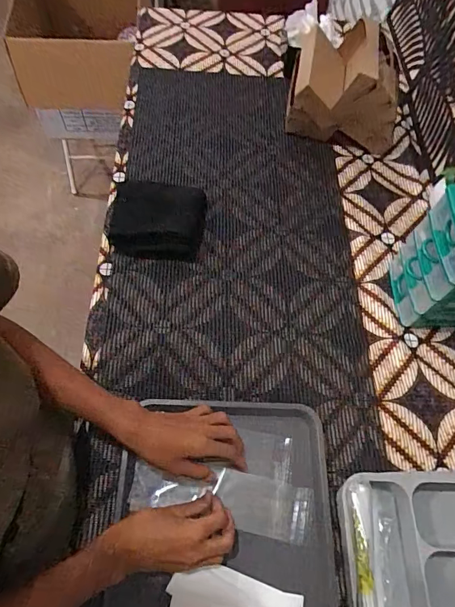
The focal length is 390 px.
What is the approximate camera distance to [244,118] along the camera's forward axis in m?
0.847

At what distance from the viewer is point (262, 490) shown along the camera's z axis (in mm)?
532

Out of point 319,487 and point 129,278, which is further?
point 129,278

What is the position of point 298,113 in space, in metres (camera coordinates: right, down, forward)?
(0.146, -0.392, 0.800)

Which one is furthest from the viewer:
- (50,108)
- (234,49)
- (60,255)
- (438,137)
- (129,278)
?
(60,255)

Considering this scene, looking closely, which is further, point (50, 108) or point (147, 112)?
point (50, 108)

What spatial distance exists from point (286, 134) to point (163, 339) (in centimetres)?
53.0

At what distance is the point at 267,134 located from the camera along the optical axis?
0.839 metres

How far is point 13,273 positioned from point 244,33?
0.912 metres

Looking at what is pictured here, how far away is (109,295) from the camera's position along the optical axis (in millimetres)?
653

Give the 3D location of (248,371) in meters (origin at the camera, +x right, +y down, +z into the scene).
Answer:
(0.033, 0.107, 0.610)

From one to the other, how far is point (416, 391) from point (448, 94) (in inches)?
23.44

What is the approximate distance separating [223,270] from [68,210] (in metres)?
1.234

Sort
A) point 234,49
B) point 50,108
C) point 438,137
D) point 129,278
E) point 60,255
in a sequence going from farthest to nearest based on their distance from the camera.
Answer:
point 60,255
point 50,108
point 234,49
point 438,137
point 129,278

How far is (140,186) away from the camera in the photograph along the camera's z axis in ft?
2.415

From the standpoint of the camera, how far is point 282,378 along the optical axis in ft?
2.004

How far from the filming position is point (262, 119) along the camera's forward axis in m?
0.850

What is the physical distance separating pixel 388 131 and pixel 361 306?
389mm

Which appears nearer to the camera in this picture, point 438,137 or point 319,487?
point 319,487

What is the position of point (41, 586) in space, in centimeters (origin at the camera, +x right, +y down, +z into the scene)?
(-19.6, 29.8, 40.9)

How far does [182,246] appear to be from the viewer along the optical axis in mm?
670

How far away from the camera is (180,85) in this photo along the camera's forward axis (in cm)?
87.8

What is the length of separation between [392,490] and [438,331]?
28.0 centimetres
